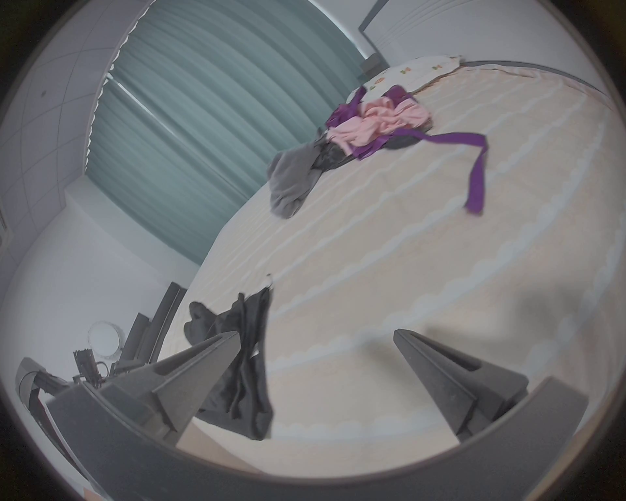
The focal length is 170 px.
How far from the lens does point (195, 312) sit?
9.40 inches

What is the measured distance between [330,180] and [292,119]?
1.271m

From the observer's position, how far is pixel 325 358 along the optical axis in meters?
0.147

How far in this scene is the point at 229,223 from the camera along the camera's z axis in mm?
1420

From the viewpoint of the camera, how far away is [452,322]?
95 mm

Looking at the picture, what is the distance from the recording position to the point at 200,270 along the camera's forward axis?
1.089m

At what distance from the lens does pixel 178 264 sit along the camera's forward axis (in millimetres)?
2175

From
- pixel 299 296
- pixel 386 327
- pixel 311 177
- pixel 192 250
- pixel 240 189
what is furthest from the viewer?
pixel 192 250

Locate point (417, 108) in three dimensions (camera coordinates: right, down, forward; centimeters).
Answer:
(21.5, -29.1, 24.6)

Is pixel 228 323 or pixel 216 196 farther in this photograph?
pixel 216 196

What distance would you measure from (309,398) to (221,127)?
183.4cm

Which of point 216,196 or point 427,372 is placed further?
point 216,196

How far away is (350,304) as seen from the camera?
0.548 feet

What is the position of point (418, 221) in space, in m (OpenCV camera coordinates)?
(0.115, -0.032, 0.164)

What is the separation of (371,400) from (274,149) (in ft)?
5.578

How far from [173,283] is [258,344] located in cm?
270.0

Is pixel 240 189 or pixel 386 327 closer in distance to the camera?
pixel 386 327

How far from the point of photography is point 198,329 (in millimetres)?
225

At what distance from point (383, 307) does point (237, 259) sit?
49.9 centimetres

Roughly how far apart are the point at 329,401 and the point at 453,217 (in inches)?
8.16

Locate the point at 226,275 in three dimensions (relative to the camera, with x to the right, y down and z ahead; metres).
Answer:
(-0.284, 0.081, 0.521)

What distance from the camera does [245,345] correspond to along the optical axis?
0.727ft

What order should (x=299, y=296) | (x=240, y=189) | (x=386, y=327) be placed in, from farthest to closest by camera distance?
1. (x=240, y=189)
2. (x=299, y=296)
3. (x=386, y=327)
